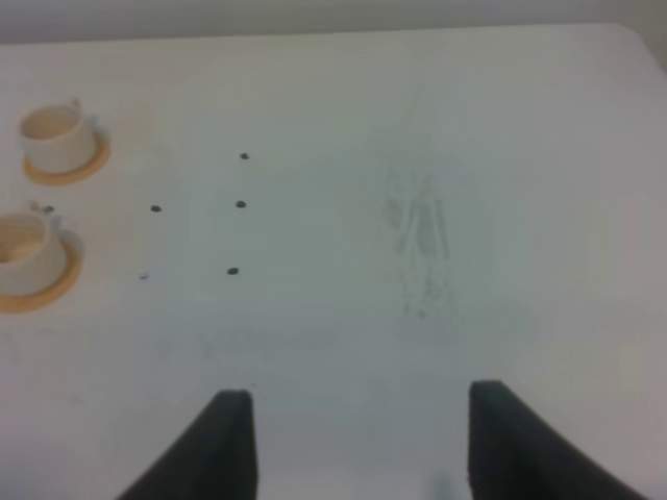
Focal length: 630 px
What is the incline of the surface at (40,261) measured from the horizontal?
about 90 degrees
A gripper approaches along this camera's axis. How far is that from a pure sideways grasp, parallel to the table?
about 47 degrees
